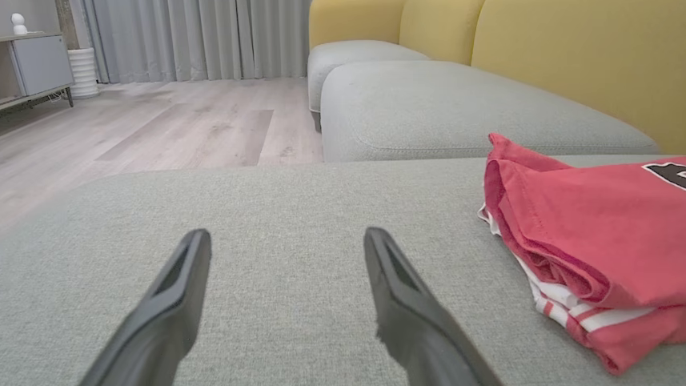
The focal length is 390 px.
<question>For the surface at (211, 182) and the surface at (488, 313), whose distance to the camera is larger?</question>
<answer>surface at (211, 182)</answer>
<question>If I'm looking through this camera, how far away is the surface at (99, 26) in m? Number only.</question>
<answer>3.250</answer>
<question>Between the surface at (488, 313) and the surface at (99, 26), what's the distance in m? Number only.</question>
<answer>4.075</answer>
